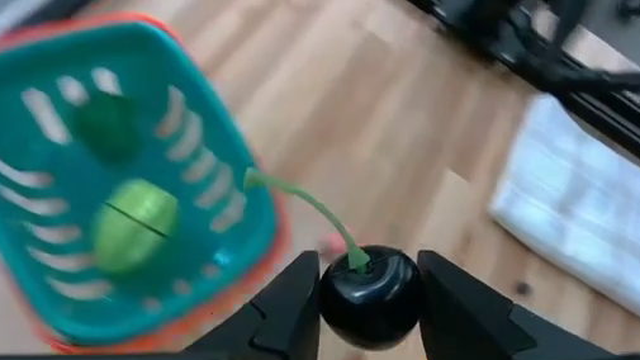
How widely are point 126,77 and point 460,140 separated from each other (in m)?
0.369

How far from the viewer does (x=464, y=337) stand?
0.071m

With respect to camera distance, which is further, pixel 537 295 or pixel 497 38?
pixel 497 38

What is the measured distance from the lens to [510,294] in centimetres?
43.2

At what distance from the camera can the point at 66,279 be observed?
0.325 m

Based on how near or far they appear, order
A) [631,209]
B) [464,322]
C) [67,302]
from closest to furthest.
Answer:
[464,322] → [67,302] → [631,209]

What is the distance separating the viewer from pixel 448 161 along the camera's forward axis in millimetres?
485

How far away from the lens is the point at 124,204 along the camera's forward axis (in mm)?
321

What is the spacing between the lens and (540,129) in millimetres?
502

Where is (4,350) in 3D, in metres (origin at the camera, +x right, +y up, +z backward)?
(-0.231, -0.125, -0.301)

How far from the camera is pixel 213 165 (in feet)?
1.230

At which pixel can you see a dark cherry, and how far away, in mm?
(370, 302), 90 mm

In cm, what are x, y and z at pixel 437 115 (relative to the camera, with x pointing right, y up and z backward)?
(14.7, 7.9, -50.9)

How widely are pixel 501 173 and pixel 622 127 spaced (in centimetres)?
23.3

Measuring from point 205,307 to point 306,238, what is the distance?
146 mm

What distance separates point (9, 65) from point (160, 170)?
13.2 cm

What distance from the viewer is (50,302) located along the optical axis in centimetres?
23.8

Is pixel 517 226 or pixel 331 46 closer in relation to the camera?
pixel 517 226
